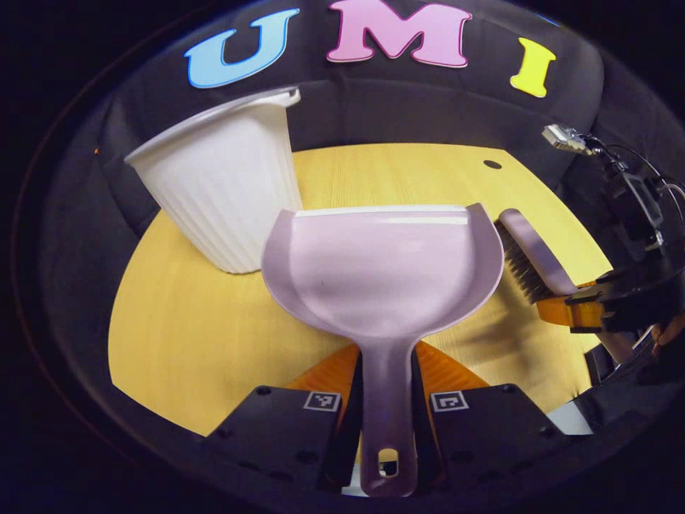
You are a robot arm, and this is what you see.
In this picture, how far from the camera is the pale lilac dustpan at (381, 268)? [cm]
~16.7 cm
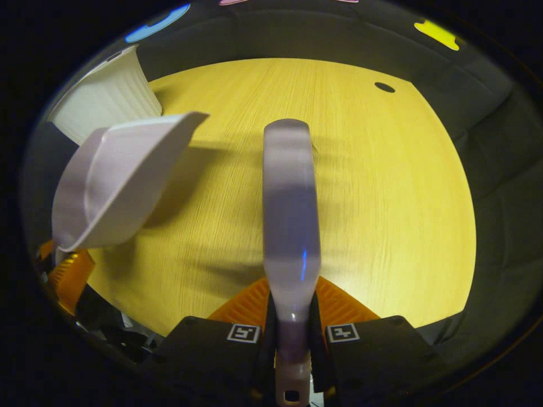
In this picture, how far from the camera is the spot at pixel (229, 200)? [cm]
~18.1 cm
